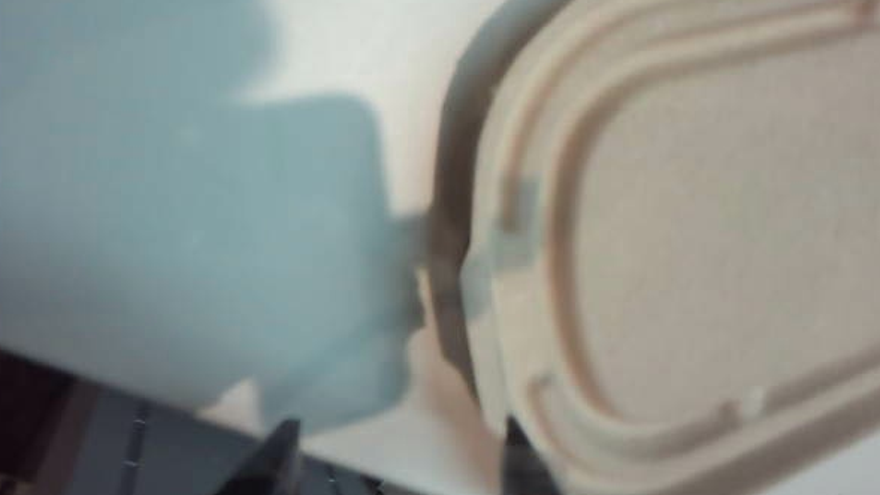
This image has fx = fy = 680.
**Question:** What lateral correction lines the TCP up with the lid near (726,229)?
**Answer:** Right by 6.7 centimeters

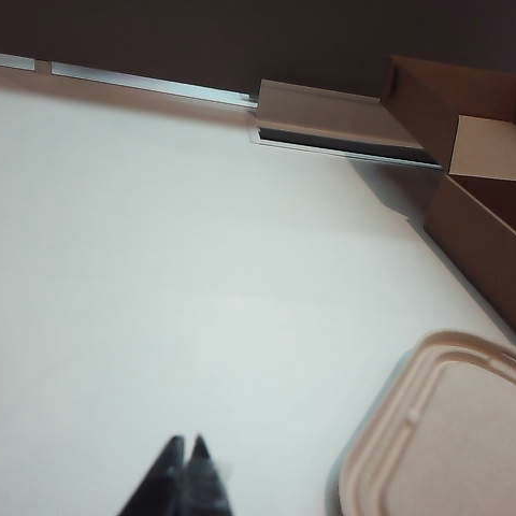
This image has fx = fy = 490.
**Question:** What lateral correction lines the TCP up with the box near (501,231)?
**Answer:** Right by 23.1 centimeters

